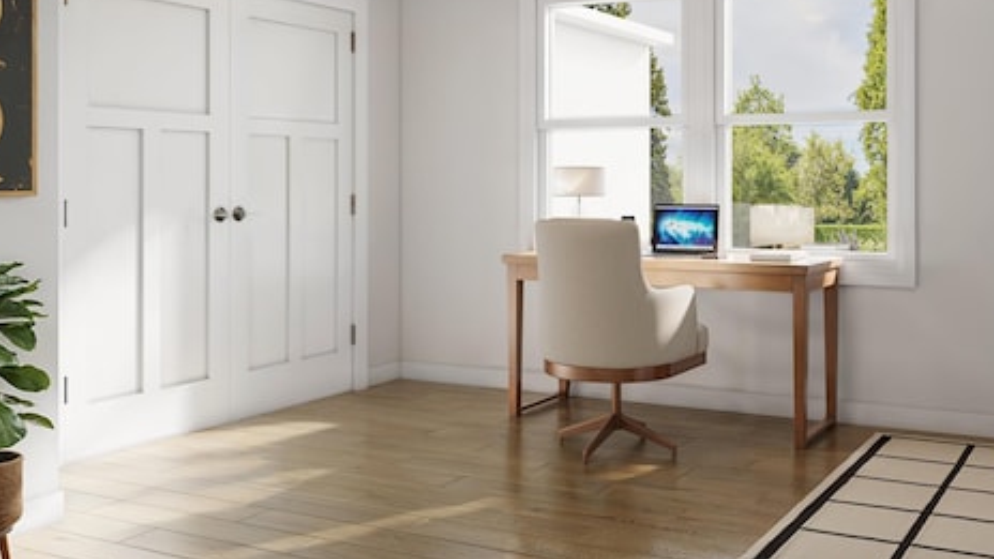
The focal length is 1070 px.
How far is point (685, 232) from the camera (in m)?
5.211
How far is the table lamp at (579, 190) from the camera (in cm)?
531.2
